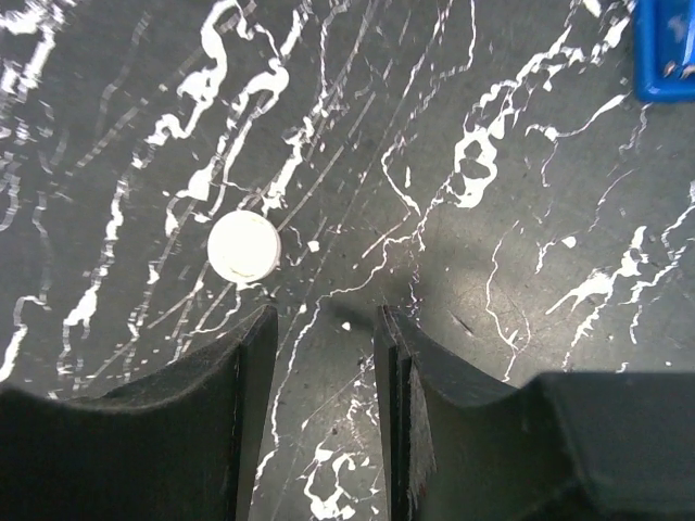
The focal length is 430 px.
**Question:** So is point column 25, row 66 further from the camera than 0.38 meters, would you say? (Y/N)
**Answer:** N

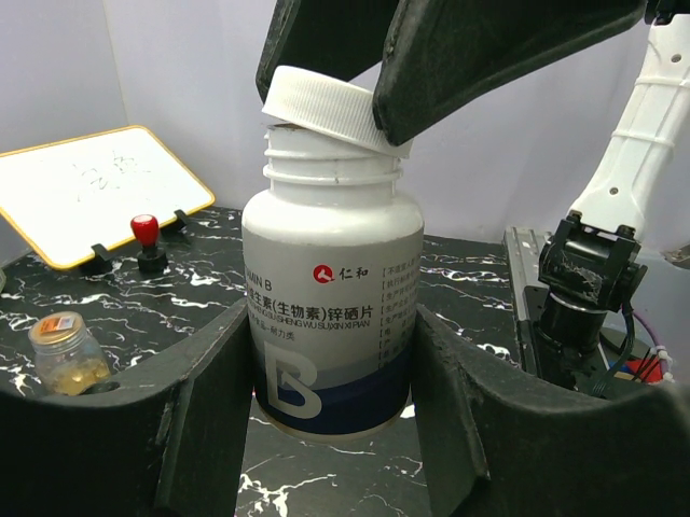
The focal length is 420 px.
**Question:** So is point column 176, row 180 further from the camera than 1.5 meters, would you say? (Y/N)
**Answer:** N

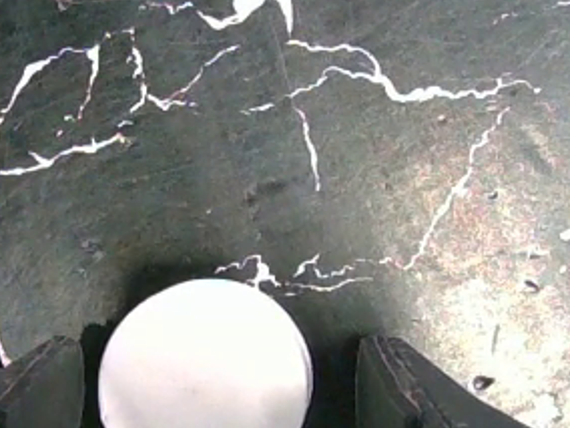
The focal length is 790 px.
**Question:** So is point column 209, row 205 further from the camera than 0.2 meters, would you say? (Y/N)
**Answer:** N

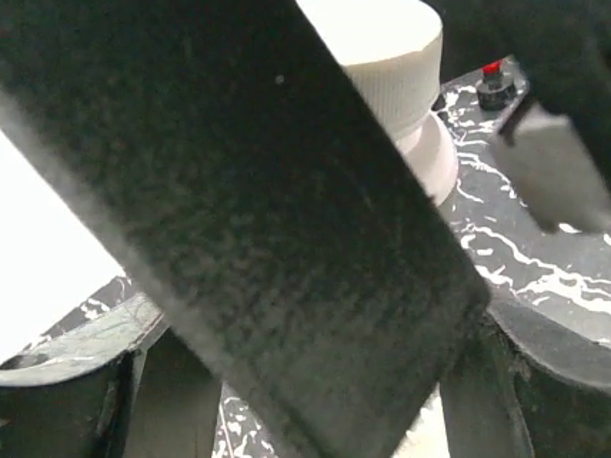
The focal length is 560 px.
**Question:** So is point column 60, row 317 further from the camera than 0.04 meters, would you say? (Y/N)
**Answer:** Y

